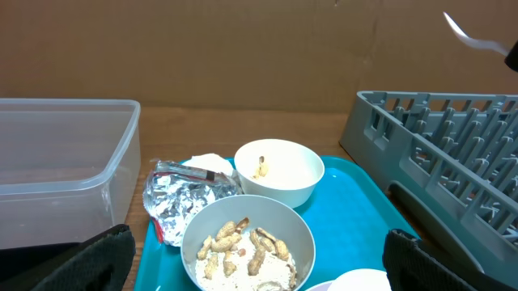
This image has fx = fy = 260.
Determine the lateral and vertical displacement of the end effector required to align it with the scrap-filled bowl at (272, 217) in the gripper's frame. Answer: Right by 0.6 in, down by 4.8 in.
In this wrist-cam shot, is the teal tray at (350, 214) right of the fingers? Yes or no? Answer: Yes.
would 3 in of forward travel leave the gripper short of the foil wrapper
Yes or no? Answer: Yes.
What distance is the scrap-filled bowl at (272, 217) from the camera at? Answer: 11.2 in.
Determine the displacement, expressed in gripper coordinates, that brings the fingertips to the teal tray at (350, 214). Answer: Right by 4.7 in, down by 6.3 in, forward by 7.8 in.
